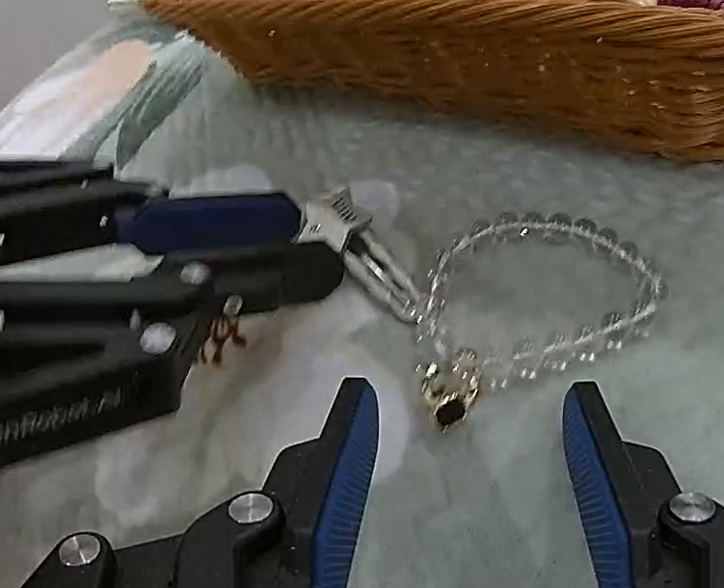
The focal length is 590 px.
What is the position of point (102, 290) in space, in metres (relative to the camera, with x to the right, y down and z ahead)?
(-0.058, 0.000, 0.123)

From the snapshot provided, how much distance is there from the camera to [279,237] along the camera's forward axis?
0.178 m

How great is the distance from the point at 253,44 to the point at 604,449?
0.213 meters

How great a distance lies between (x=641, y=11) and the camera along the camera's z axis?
0.368ft

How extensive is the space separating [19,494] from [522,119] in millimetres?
214

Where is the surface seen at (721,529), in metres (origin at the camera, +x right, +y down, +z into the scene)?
(0.048, 0.034, 0.066)

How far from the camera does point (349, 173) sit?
8.21 inches

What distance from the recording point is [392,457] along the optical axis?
5.41 inches

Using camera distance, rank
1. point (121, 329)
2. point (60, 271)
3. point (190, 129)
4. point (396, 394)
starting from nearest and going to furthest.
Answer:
point (121, 329) → point (396, 394) → point (60, 271) → point (190, 129)

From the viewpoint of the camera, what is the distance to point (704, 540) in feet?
0.215

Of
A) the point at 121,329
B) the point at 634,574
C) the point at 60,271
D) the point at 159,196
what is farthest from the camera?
the point at 60,271

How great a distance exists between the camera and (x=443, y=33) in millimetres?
159

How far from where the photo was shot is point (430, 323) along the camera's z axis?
158mm

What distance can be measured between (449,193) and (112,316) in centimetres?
11.1

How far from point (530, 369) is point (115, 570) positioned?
0.338 feet

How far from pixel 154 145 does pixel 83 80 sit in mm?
172

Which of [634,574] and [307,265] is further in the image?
[307,265]

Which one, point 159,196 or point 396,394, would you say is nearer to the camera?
point 396,394

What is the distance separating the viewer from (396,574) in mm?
119

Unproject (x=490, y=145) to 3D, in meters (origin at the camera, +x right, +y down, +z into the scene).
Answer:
(0.043, -0.051, 0.193)

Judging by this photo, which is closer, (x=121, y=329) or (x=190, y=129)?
(x=121, y=329)

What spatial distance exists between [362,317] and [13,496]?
0.439 feet

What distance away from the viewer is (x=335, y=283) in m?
0.175
